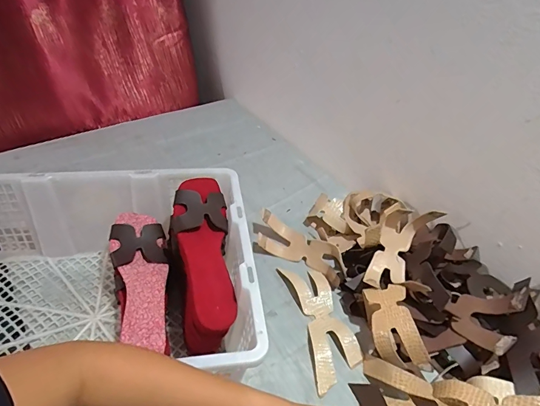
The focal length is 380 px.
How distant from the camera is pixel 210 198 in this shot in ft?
1.962

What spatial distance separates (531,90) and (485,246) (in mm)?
268

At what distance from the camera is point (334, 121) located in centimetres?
92.8

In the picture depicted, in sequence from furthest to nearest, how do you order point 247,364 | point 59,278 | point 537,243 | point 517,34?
1. point 59,278
2. point 537,243
3. point 517,34
4. point 247,364

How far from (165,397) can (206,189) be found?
324mm

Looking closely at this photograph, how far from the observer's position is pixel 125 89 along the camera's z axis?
3.386ft

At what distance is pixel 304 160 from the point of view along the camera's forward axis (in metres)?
0.954

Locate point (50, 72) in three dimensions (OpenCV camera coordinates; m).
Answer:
(-0.557, -0.330, 0.953)

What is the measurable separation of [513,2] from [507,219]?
31.3cm

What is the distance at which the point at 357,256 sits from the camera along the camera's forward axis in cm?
68.5

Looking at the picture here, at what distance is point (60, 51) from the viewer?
3.067 ft

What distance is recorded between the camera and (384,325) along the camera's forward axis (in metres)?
0.554

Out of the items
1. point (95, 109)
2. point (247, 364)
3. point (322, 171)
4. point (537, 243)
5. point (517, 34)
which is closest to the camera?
point (247, 364)

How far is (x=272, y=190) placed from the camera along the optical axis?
0.865 meters

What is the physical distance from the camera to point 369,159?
2.727 feet

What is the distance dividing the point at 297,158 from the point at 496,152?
0.470m

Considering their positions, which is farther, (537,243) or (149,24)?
(149,24)

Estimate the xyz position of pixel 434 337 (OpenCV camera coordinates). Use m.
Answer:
(0.254, 0.207, 0.582)

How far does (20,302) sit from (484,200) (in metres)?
0.773

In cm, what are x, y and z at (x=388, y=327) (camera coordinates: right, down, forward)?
(17.4, 18.3, 55.1)

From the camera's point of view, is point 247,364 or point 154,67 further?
point 154,67

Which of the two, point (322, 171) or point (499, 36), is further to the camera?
point (322, 171)

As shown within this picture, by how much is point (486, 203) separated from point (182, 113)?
0.791 meters
